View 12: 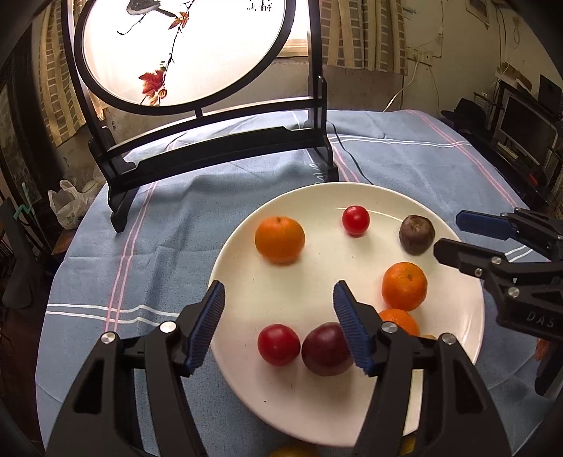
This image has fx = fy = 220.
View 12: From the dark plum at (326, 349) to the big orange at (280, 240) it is 0.099 m.
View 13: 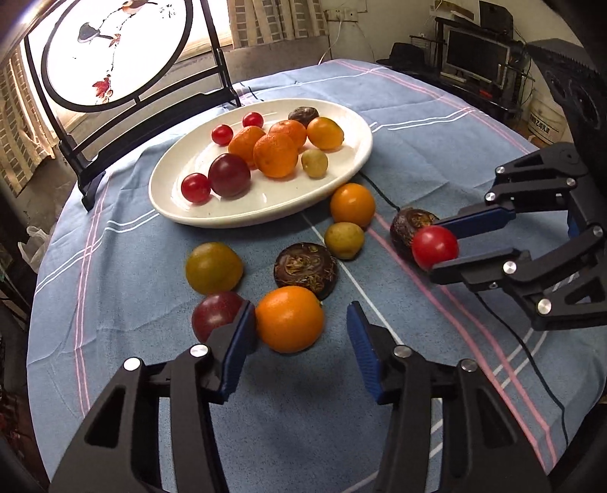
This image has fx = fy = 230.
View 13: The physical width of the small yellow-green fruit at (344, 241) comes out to 0.028 m.
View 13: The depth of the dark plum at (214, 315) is 0.117 m.
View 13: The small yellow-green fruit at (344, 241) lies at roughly 0.154 m from the camera.
